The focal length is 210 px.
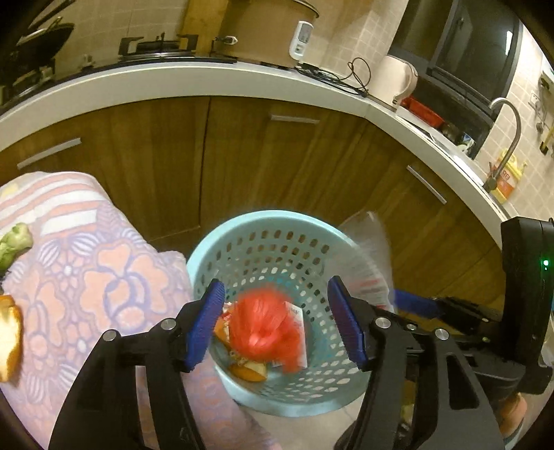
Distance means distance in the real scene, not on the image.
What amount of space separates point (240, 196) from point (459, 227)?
0.57m

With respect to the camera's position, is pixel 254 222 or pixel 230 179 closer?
pixel 254 222

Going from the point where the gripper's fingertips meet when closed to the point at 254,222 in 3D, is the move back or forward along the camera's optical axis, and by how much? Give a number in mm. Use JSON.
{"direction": "forward", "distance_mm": 162}

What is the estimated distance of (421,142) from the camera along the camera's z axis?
40.6cm

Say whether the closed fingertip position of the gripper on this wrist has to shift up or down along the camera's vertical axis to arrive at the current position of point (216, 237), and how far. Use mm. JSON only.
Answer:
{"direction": "up", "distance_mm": 25}

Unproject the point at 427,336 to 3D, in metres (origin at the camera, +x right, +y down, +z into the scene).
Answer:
(0.063, 0.045, 0.064)

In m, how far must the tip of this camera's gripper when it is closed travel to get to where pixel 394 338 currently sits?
0.08

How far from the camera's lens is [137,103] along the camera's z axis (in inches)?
9.02

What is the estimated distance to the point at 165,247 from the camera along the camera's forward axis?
51.1cm

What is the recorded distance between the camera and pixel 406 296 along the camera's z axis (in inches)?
6.58

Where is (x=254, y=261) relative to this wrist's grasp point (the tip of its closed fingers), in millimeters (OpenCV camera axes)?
(-38, 19, 225)

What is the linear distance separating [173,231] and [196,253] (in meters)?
0.31

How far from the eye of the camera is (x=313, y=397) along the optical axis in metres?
0.17

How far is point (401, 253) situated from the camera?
54.7cm

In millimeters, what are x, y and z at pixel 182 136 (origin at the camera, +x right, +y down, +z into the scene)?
(-167, -165, 326)

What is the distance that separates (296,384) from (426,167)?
0.55m

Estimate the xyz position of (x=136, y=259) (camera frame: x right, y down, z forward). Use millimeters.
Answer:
(-115, 25, 146)

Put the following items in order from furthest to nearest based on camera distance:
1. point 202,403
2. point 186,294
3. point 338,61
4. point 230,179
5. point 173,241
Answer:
1. point 338,61
2. point 173,241
3. point 230,179
4. point 186,294
5. point 202,403

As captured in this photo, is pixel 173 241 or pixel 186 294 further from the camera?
pixel 173 241

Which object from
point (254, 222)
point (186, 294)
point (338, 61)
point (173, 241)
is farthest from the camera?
point (338, 61)

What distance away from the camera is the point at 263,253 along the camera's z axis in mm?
350

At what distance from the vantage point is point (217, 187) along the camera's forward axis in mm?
472

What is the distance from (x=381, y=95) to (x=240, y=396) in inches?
37.68

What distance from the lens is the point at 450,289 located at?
42.2cm

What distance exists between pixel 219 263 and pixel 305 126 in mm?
379

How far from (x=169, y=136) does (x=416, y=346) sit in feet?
1.32

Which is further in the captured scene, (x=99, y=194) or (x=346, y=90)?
(x=346, y=90)
